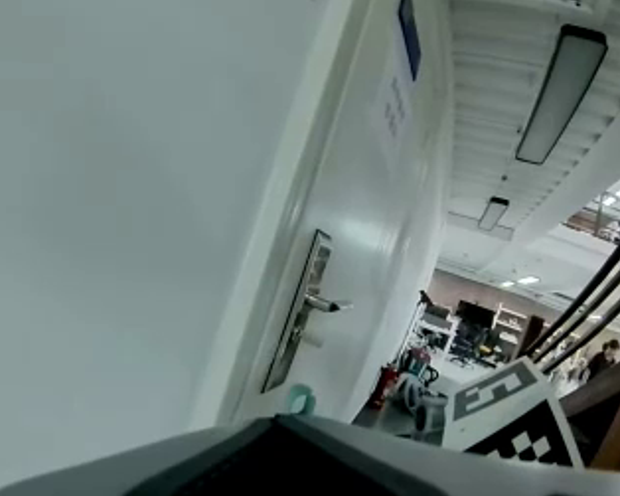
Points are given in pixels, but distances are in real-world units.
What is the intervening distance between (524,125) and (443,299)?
3.435 meters

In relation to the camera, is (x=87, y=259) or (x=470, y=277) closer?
(x=87, y=259)

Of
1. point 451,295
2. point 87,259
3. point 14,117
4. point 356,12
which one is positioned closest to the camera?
point 14,117

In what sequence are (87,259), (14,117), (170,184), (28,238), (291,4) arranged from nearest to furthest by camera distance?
(14,117) < (28,238) < (87,259) < (170,184) < (291,4)

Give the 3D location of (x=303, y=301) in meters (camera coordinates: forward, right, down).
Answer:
(0.545, -0.012, 0.099)

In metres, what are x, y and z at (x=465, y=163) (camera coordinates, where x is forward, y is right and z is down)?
(2.396, 1.319, -0.726)

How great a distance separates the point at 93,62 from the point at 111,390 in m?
0.285

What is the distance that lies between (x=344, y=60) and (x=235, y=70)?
205 millimetres

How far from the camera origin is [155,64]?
0.655 ft

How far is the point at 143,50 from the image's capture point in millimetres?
187

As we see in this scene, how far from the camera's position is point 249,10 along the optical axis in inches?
10.36

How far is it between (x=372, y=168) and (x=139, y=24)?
60.5 cm

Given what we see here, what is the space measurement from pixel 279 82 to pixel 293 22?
0.082m

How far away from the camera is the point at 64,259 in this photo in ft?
0.578

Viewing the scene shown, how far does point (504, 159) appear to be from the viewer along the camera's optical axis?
2129mm

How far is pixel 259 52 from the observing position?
0.296 m

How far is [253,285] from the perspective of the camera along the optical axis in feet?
1.235

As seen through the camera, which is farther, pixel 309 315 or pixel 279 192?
pixel 309 315

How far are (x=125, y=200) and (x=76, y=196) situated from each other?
42 mm

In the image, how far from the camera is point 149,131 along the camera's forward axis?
0.215 m

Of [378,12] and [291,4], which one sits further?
[378,12]

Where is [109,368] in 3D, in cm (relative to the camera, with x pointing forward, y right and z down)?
(22.8, -18.6, 11.2)

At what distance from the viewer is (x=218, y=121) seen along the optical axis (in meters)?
0.277
